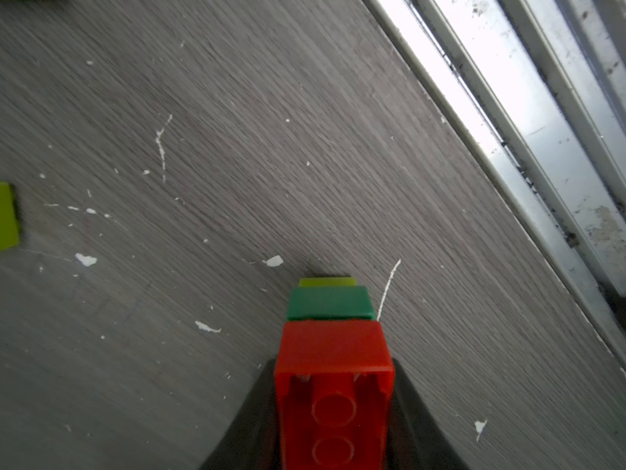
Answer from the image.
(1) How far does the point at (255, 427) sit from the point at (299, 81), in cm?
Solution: approx. 12.7 centimeters
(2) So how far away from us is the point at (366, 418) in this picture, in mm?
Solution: approx. 74 millimeters
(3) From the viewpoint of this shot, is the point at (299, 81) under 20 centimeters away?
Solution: yes
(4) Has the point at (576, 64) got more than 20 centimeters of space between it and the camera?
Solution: no
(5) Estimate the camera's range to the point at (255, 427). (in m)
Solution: approx. 0.065 meters
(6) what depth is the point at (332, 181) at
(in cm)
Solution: approx. 13.9 centimeters
